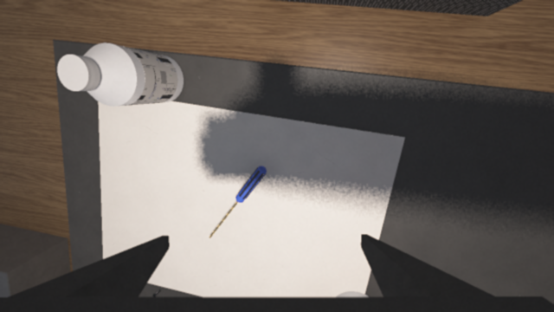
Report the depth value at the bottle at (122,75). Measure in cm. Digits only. 26.0
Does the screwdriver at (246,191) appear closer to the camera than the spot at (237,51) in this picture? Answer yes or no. yes
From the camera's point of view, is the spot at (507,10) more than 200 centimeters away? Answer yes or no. no
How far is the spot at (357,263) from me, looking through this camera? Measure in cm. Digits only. 37.7
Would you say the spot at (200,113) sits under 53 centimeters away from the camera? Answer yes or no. yes
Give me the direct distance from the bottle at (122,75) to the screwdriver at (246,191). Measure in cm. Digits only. 19.3
